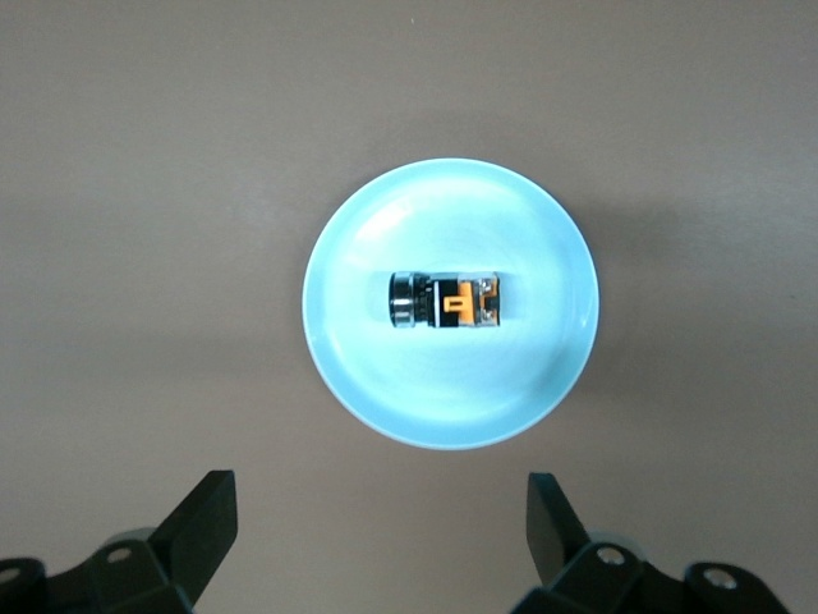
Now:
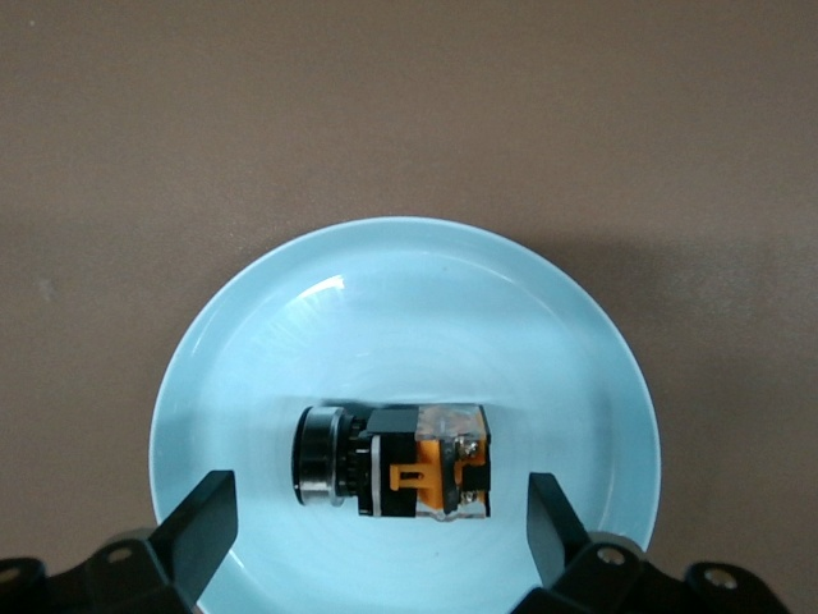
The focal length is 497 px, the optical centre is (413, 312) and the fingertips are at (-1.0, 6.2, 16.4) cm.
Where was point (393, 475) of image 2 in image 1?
[446, 303]
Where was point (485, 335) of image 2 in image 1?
[496, 229]
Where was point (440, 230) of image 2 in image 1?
[468, 166]
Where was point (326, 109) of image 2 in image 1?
[396, 92]
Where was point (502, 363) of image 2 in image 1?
[507, 246]
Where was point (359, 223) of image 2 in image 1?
[420, 163]
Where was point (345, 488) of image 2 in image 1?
[419, 314]
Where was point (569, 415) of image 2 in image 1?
[547, 275]
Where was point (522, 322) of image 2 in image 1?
[518, 221]
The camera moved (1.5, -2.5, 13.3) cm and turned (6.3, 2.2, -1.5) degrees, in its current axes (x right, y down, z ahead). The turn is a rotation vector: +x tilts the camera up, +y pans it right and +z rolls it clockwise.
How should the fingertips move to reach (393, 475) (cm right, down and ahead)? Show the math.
Match in image 1: (446, 303)
Lens distortion: small
Without the rotation = (446, 303) rotated by (-6.3, -2.2, 1.5) degrees = (426, 358)
Disparity in y = 358 − 475 = -117 px
Pixels from centre = 358 − 312 = 46 px
Depth = (focal length × move down − pixels from centre × move ahead) ÷ disparity = (497 × (-2.5) − 46 × 13.3) ÷ (-117) = (-1242.5 − 611.8) ÷ (-117) = -1854.3 ÷ (-117) = 15.8 cm
Right of the camera = (x − centre x) × depth ÷ focal length = (393 − 413) × 15.8 ÷ 497 = -0.6 cm
Down from the camera = (y − centre y) × depth ÷ focal length = (475 − 312) × 15.8 ÷ 497 = 5.2 cm
From the fingertips = (right, down, depth) − fingertips = (-0.6, 5.2, 15.8) − (-1.0, 6.2, 16.4) = (0.4, -1.0, -0.6) cm
Between the fingers? maybe
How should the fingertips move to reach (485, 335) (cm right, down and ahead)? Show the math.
Match in image 1: (496, 229)
Lens distortion: small
Without the rotation = (496, 229) rotated by (-6.3, -2.2, 1.5) degrees = (477, 287)
Disparity in y = 287 − 335 = -48 px
Pixels from centre = 287 − 312 = -25 px
Depth = (focal length × move down − pixels from centre × move ahead) ÷ disparity = (497 × (-2.5) − (-25) × 13.3) ÷ (-48) = (-1242.5 − (-332.5)) ÷ (-48) = -910 ÷ (-48) = 19.0 cm
Right of the camera = (x − centre x) × depth ÷ focal length = (485 − 413) × 19.0 ÷ 497 = 2.8 cm
Down from the camera = (y − centre y) × depth ÷ focal length = (335 − 312) × 19.0 ÷ 497 = 0.9 cm
From the fingertips = (right, down, depth) − fingertips = (2.8, 0.9, 19.0) − (-1.0, 6.2, 16.4) = (3.8, -5.3, 2.6) cm
Between the fingers? no
